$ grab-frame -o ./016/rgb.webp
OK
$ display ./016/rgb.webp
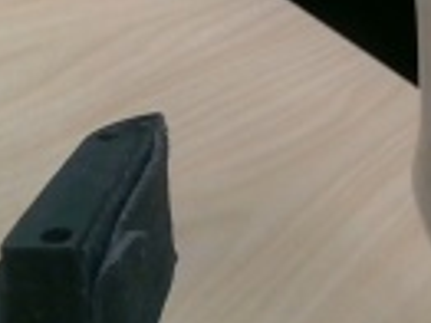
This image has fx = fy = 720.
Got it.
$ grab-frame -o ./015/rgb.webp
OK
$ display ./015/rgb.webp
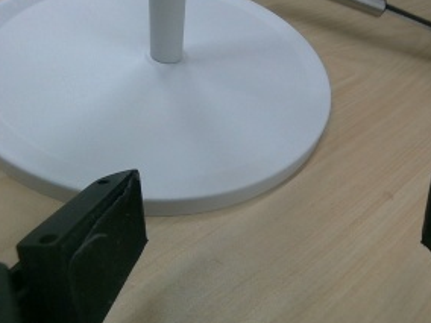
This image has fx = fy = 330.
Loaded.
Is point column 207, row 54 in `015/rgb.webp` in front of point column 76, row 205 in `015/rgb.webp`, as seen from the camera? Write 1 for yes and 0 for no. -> 0
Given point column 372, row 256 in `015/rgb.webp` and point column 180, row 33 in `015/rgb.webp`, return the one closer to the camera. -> point column 372, row 256 in `015/rgb.webp`
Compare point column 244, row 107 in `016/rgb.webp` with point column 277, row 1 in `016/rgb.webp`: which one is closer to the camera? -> point column 244, row 107 in `016/rgb.webp`
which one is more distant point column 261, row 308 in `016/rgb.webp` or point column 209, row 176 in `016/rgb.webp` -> point column 209, row 176 in `016/rgb.webp`
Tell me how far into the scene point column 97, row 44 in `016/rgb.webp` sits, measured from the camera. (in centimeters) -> approximately 37.9 cm
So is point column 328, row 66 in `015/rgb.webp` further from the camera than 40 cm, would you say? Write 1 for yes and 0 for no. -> 0
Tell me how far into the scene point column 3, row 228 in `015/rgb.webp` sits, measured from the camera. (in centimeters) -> approximately 13.9 cm
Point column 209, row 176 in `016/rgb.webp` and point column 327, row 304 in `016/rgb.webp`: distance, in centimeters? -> approximately 7.9 cm
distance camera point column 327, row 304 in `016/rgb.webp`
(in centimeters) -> approximately 28.6 cm
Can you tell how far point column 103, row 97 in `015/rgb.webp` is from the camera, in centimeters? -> approximately 17.6 cm
